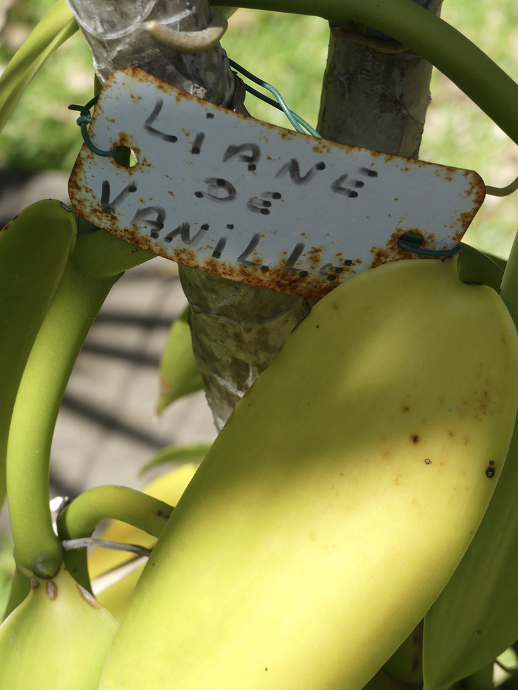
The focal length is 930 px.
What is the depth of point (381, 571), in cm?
20.1
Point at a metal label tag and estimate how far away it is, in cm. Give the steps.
Location: (255, 192)
Edges: (79, 157), (463, 233)
Apparent size = √((463 - 79)² + (233 - 157)²) = 391 px
Physical size ≈ 9.0 cm
Distance = focal length × physical size / apparent size = 930 × 9.0 / 391 = 21.4 cm
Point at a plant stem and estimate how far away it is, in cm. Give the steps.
Location: (51, 388)
Edges: (18, 565), (95, 230)
Apparent size = √((95 - 18)² + (565 - 230)²) = 344 px
Physical size ≈ 8.5 cm
Distance = focal length × physical size / apparent size = 930 × 8.5 / 344 = 23.0 cm
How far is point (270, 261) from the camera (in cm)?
22.4
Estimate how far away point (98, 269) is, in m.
0.229
